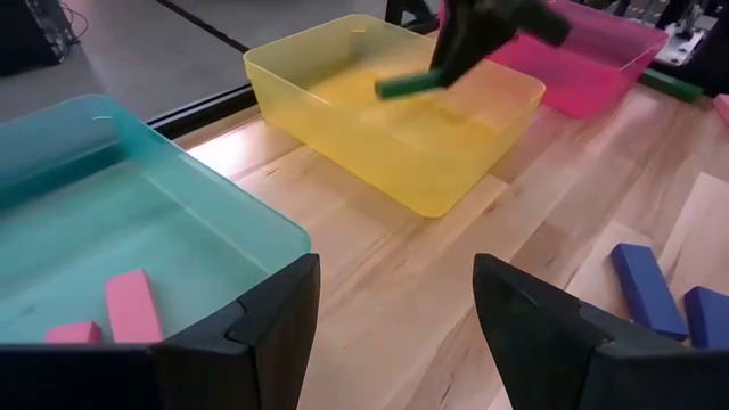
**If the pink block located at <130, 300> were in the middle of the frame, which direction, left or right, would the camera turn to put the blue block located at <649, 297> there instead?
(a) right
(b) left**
(a) right

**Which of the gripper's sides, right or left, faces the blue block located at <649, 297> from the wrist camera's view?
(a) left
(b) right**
(b) right

